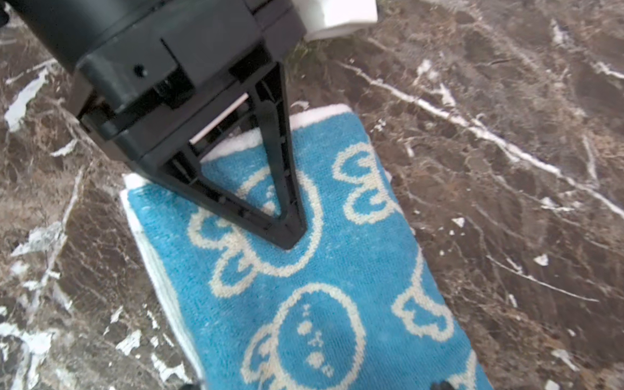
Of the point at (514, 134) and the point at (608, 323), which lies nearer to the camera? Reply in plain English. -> the point at (608, 323)
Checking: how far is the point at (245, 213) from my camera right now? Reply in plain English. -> About 150 mm from the camera.
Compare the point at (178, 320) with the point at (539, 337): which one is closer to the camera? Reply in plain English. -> The point at (178, 320), by the look of it.
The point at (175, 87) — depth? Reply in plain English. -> The point at (175, 87) sits about 112 mm away.
